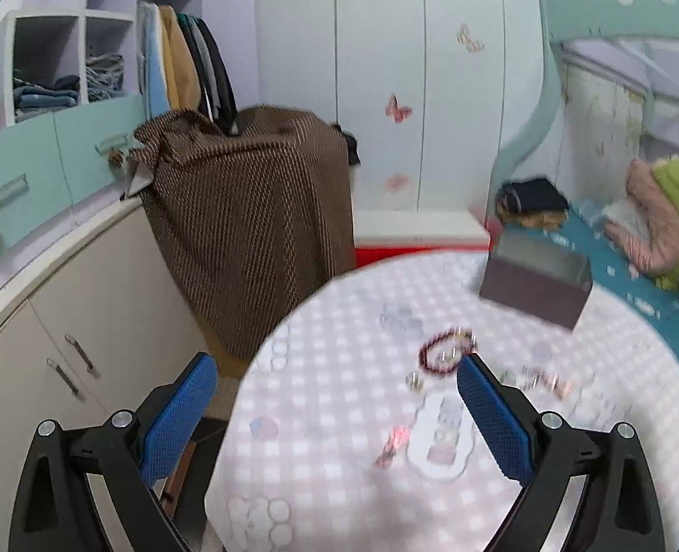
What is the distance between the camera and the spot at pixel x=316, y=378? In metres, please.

0.287m

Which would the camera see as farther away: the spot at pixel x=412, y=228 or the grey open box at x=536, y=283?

the spot at pixel x=412, y=228

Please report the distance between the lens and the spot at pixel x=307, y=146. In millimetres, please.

690mm

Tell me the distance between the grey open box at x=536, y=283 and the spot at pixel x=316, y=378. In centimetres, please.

27.6cm

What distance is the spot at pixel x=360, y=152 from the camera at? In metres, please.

1.334m

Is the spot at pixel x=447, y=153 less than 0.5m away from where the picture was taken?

no

